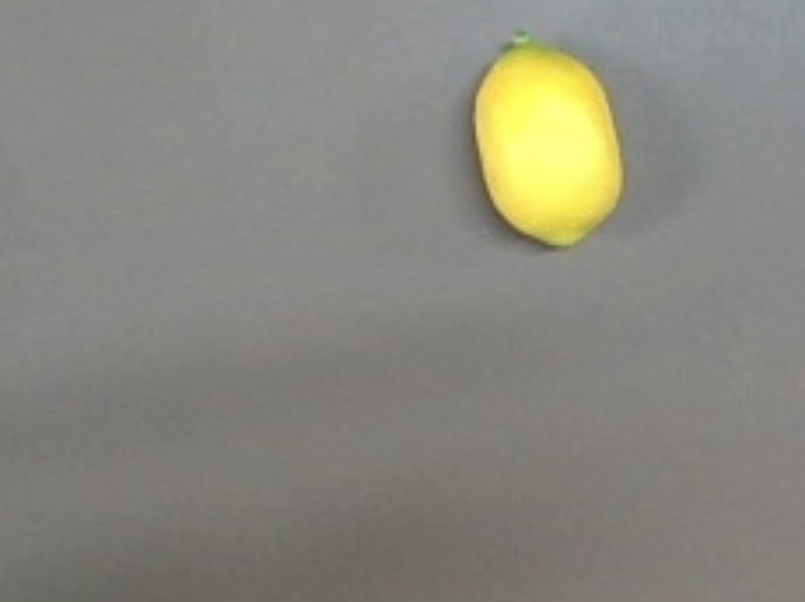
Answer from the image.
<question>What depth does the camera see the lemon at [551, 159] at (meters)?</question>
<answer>0.572 m.</answer>
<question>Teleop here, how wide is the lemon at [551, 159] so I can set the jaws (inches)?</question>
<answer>2.3 in.</answer>
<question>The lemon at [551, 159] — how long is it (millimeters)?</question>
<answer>93 mm.</answer>
